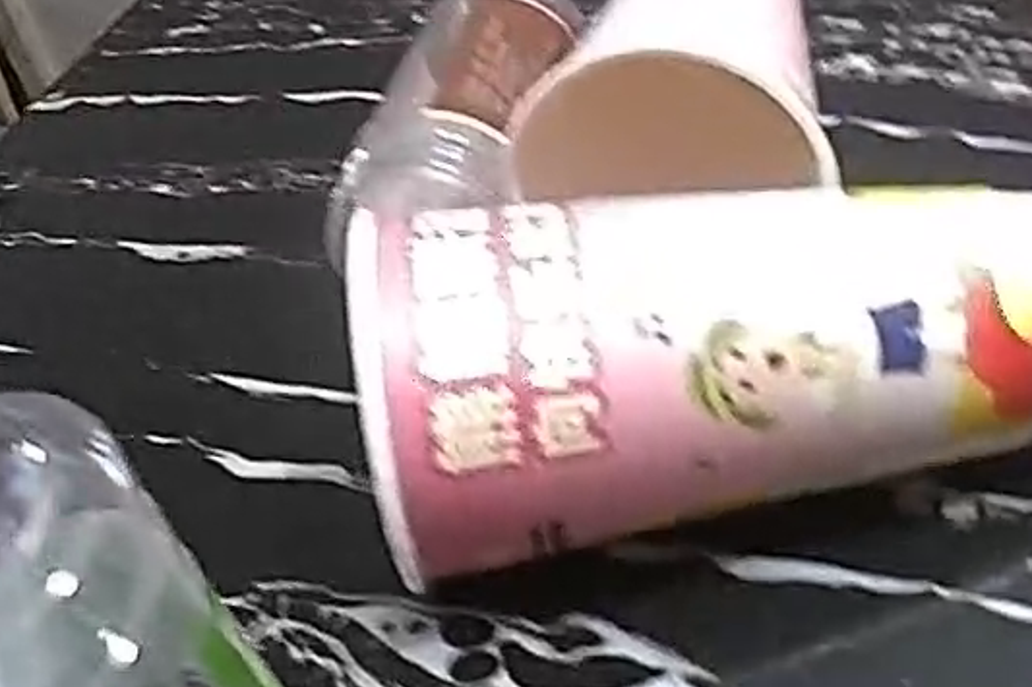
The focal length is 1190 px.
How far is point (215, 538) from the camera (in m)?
0.317
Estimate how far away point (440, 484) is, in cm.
24.2
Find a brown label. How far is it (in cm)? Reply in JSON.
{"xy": [512, 33], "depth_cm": 35.6}
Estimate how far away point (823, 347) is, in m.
0.246
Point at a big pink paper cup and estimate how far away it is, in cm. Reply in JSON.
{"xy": [566, 374], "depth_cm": 23.9}
